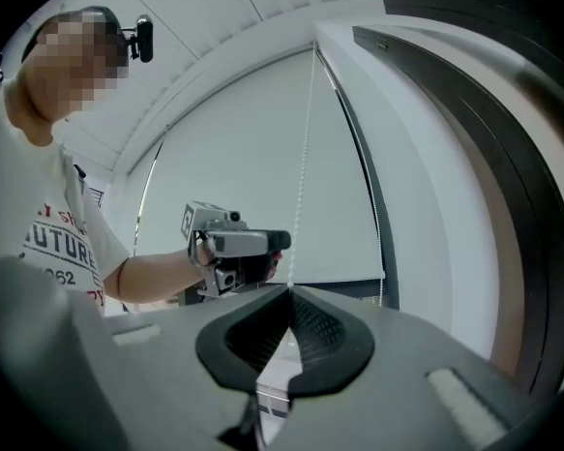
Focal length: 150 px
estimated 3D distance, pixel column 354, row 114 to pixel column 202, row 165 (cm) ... 82.3
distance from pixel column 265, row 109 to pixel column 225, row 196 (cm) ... 52.2
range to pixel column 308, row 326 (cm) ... 8.6
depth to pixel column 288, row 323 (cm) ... 10.5
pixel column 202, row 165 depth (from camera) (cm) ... 76.1
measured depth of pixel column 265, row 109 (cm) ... 65.6
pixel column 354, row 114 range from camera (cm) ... 44.9
